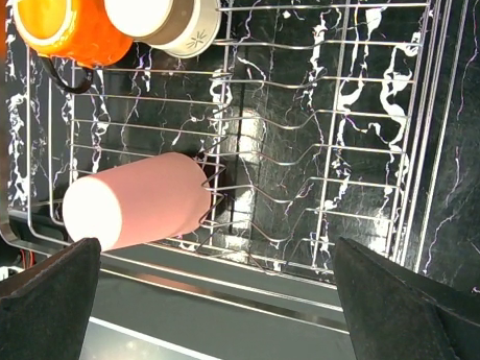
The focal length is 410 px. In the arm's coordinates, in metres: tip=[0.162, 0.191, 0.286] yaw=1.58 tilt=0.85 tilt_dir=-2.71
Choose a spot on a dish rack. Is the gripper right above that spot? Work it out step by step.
Dish rack: at (305, 113)
Where the gripper would land: (336, 184)
Error right in the picture ≈ -0.031 m
Error up in the picture ≈ 0.069 m
Picture right, in the arm's axes = (cos(yaw), sin(yaw)) = (cos(1.58), sin(1.58)) = (-0.009, 1.000)
Picture up, in the arm's axes = (-sin(yaw), cos(yaw)) = (-1.000, -0.009)
Move = error right × picture right + error up × picture up = -0.031 × (-0.009, 1.000) + 0.069 × (-1.000, -0.009) = (-0.069, -0.032) m
New position = tip + move = (0.162, 0.191) + (-0.069, -0.032) = (0.093, 0.159) m
Distance to move = √((-0.069)² + (-0.032)²) = 0.076 m
Lined up (within 0.02 m)? 0.076 ≥ 0.02, so no
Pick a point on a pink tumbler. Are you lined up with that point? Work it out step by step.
Pink tumbler: at (154, 198)
Where the gripper would land: (336, 184)
Error right in the picture ≈ -0.128 m
Error up in the picture ≈ -0.006 m
Picture right, in the arm's axes = (cos(yaw), sin(yaw)) = (cos(1.58), sin(1.58)) = (-0.009, 1.000)
Picture up, in the arm's axes = (-sin(yaw), cos(yaw)) = (-1.000, -0.009)
Move = error right × picture right + error up × picture up = -0.128 × (-0.009, 1.000) + (-0.006) × (-1.000, -0.009) = (0.007, -0.128) m
New position = tip + move = (0.162, 0.191) + (0.007, -0.128) = (0.169, 0.063) m
Distance to move = √(0.007² + (-0.128)²) = 0.128 m
Lined up (within 0.02 m)? 0.128 ≥ 0.02, so no
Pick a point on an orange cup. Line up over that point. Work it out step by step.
Orange cup: at (60, 13)
Where the gripper would land: (336, 184)
Error right in the picture ≈ -0.223 m
Error up in the picture ≈ 0.156 m
Picture right, in the arm's axes = (cos(yaw), sin(yaw)) = (cos(1.58), sin(1.58)) = (-0.009, 1.000)
Picture up, in the arm's axes = (-sin(yaw), cos(yaw)) = (-1.000, -0.009)
Move = error right × picture right + error up × picture up = -0.223 × (-0.009, 1.000) + 0.156 × (-1.000, -0.009) = (-0.154, -0.224) m
New position = tip + move = (0.162, 0.191) + (-0.154, -0.224) = (0.008, -0.033) m
Distance to move = √((-0.154)² + (-0.224)²) = 0.272 m
Lined up before the move (within 0.02 m)? 0.272 ≥ 0.02, so no
